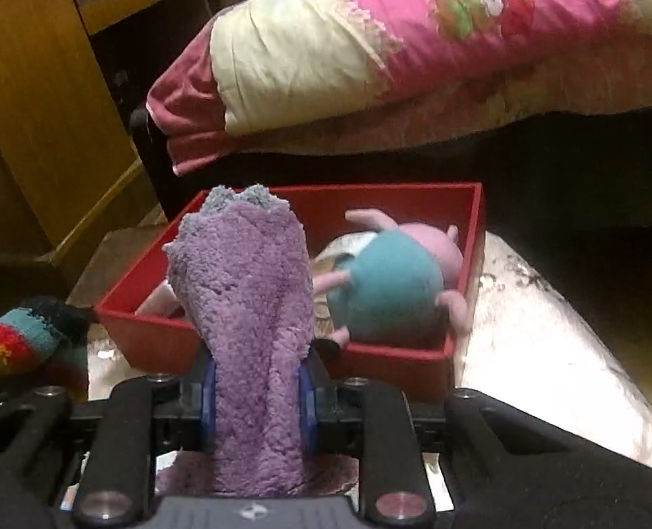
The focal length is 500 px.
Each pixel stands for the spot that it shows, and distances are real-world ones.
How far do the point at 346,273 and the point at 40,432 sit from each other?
0.226 m

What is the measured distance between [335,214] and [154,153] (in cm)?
24.9

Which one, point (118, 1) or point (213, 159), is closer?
point (213, 159)

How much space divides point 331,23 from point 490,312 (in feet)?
1.020

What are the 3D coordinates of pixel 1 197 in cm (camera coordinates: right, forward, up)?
(-57.3, 75.5, 11.7)

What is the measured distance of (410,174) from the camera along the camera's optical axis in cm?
53.1

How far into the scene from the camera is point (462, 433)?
8.2 centimetres

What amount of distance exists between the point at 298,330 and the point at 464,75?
39.0 centimetres

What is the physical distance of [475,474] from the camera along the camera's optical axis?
7.2cm

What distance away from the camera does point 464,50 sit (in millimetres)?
426

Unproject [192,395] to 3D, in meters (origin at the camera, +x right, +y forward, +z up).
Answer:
(-0.027, 0.098, -0.027)

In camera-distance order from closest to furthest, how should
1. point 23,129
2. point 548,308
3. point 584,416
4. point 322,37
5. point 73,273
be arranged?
point 584,416 → point 548,308 → point 322,37 → point 23,129 → point 73,273

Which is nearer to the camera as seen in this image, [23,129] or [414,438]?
[414,438]

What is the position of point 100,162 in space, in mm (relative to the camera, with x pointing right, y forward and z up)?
(-459, 947, 209)

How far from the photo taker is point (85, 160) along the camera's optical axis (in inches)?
35.51

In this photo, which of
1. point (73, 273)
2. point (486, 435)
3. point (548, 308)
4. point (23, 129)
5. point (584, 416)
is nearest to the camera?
point (486, 435)

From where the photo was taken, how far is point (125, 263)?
21.64 inches

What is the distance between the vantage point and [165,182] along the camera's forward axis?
1.906 feet

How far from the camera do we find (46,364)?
0.176 meters

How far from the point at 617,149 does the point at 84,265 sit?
920 millimetres

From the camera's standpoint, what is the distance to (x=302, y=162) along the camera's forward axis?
0.541 metres

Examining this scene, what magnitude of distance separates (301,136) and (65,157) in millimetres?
570
